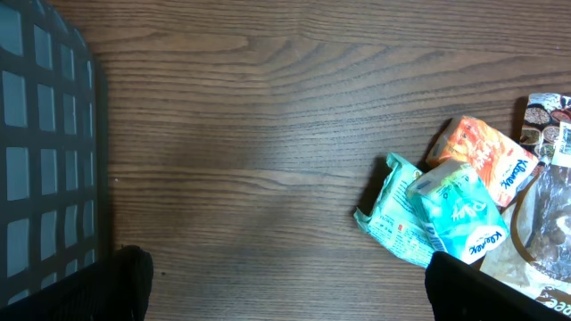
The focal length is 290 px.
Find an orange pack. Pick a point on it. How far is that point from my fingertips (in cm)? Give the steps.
Where the fingertips would meet: pixel (283, 263), depth ≈ 9.5 cm
Orange pack: pixel (470, 143), depth ≈ 25.1 cm
Ahead = object depth − fingertip depth = 25.1 − 9.5 = 15.6 cm
Right of the fingertips ≈ 16.1 cm
Down from the fingertips ≈ -5.0 cm
Distance = √(ahead² + right² + down²) = √(15.6² + 16.1² + (-5.0)²) = 23.0 cm
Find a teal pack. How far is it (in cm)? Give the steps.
Pixel: (467, 230)
Opposite edges: (434, 169), (481, 257)
Span in pixels = √((481 − 434)² + (257 − 169)²) = 100 px
Actual span ≈ 7.9 cm
Depth = focal length × actual span / span in pixels = 290 × 7.9 / 100 = 22.9 cm
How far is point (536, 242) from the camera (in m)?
0.252
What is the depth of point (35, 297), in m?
0.061
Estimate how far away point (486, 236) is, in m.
0.225
